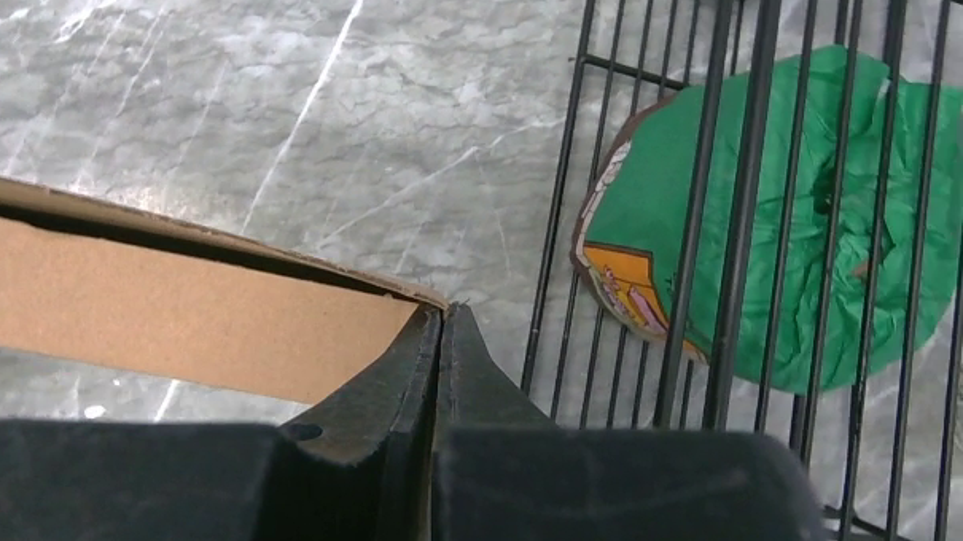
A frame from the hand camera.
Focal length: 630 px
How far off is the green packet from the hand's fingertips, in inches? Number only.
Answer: 5
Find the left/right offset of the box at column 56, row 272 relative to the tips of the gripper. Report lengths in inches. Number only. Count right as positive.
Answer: -4
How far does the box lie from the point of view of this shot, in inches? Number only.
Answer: 6
